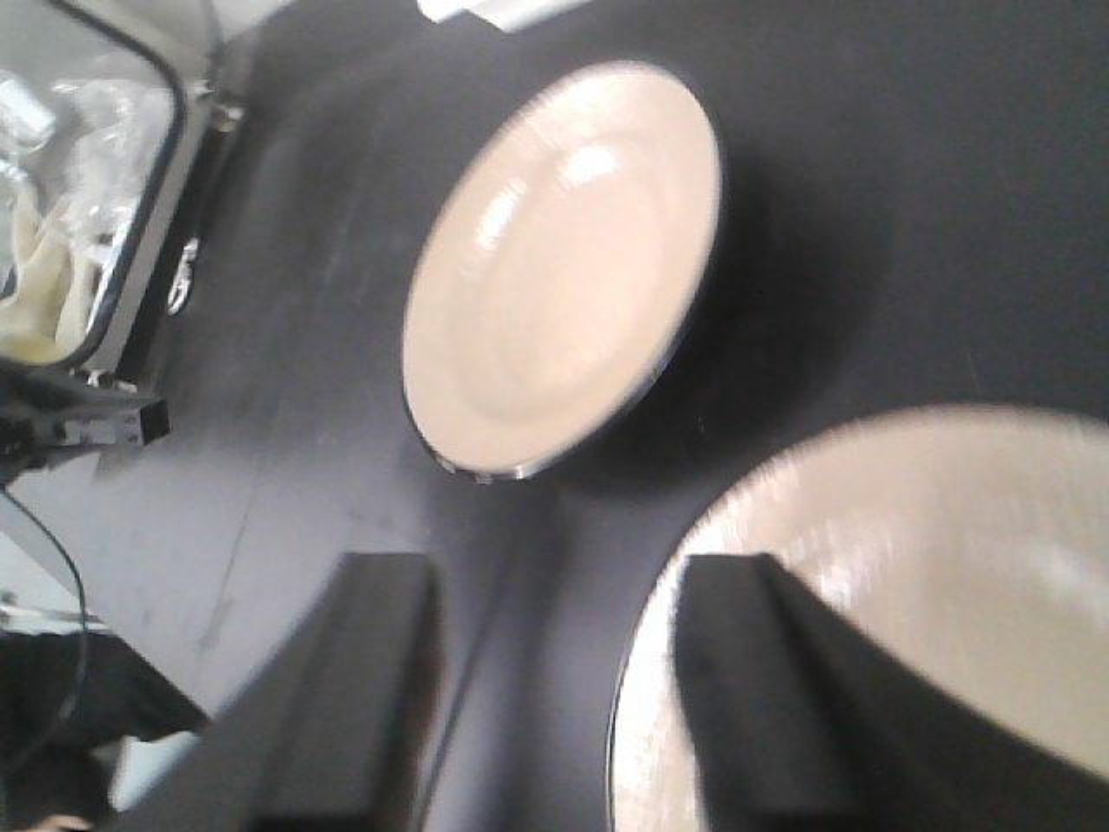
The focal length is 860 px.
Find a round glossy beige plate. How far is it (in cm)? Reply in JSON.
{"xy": [557, 281], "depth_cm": 42.0}
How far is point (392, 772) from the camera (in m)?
0.076
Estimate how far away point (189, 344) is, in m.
0.890
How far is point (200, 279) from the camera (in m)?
0.939
